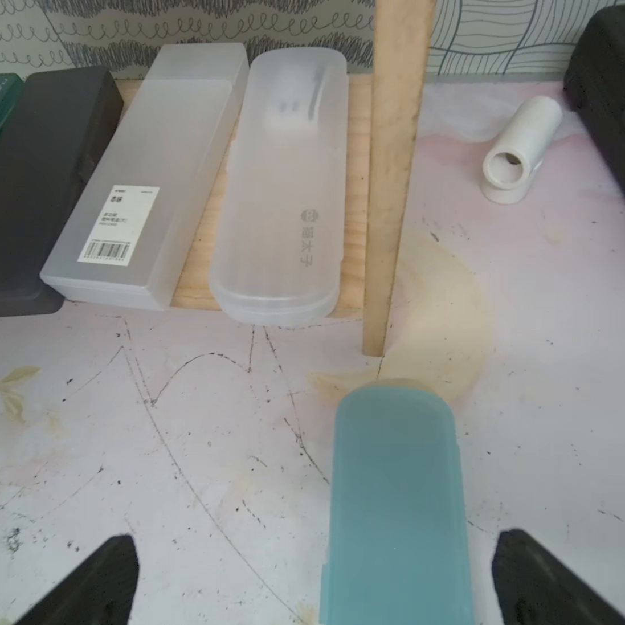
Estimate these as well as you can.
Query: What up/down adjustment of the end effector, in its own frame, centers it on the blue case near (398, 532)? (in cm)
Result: down by 9.8 centimetres
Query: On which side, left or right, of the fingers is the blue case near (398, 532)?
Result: right
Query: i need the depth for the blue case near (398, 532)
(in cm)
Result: approx. 21.1 centimetres
